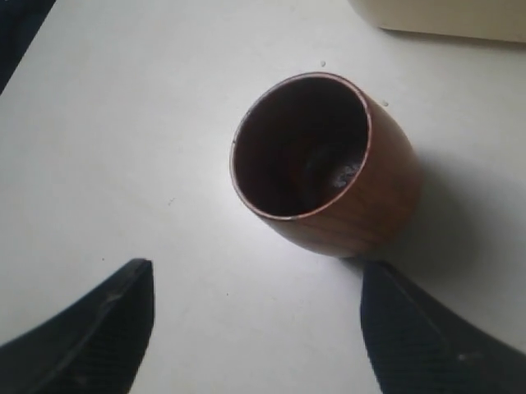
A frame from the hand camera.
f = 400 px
(1) Test item: indicate whether the wooden cup is located left or right of the gripper. Answer in a sentence.
Solution: To grasp the wooden cup, the jaws have to slide right.
(2) Forward gap along the tool axis between gripper tips and the wooden cup, in m? Answer in a sentence.
Solution: The axial distance from the jaws to the wooden cup is 0.112 m.
